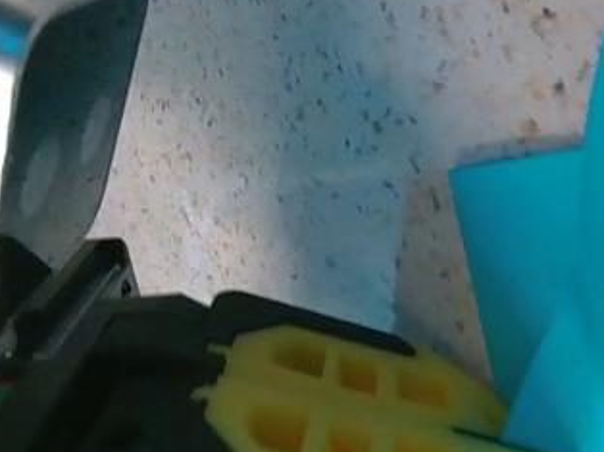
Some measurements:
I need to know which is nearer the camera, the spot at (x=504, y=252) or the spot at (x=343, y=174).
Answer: the spot at (x=504, y=252)
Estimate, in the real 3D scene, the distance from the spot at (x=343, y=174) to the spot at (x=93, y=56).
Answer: 75 mm
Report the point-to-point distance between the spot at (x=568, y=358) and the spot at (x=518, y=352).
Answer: 17 mm
